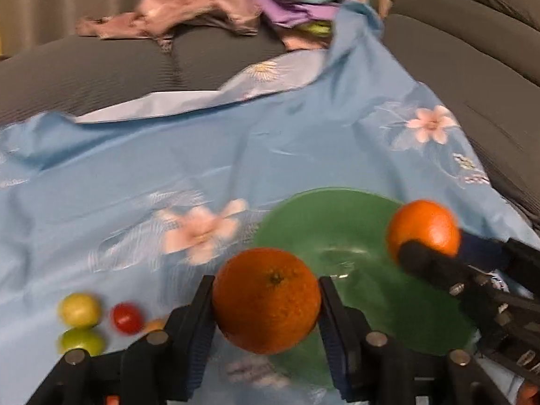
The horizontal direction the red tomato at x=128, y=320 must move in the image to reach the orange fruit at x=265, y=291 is right.
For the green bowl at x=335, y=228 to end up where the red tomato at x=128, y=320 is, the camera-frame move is 0.20m to the left, 0.08m down and 0.10m back.
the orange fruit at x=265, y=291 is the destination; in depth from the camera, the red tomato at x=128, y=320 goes closer
